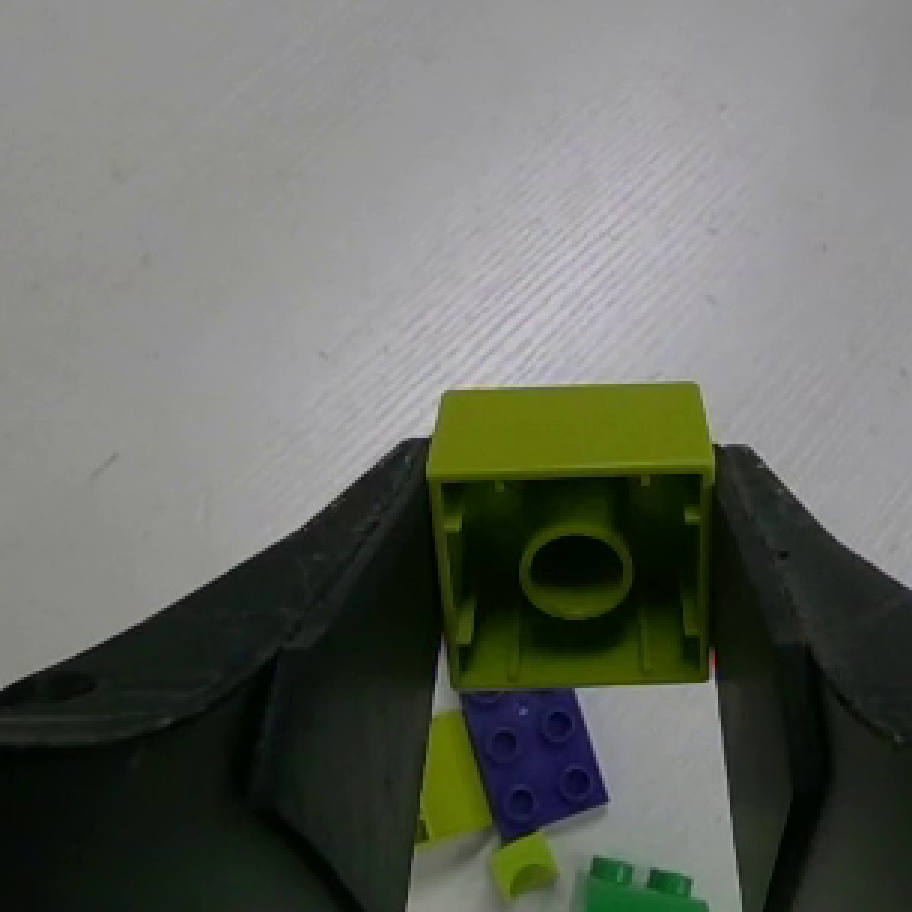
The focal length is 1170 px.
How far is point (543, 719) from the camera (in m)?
0.324
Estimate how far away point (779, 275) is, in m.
0.396
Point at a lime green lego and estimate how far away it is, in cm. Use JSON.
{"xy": [567, 490], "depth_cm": 13.5}
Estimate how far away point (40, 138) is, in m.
0.383
